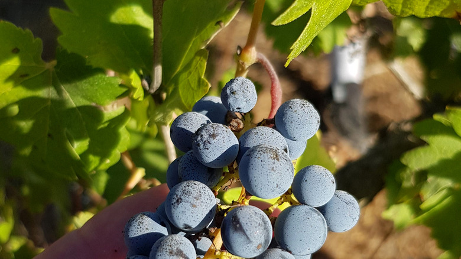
(1) Tell me which of the blue-gray grape near <266, 171> and the pink grape stem near <273, 84> sits nearer to the lens.
Solution: Should be the blue-gray grape.
(2) In this picture, how far from the camera is the point at <445, 203>?
Solution: 24.9 cm from the camera.
(3) Which is nearer in depth, the point at <460, 30> or the point at <204, 173>?
Solution: The point at <204, 173>, it seems.
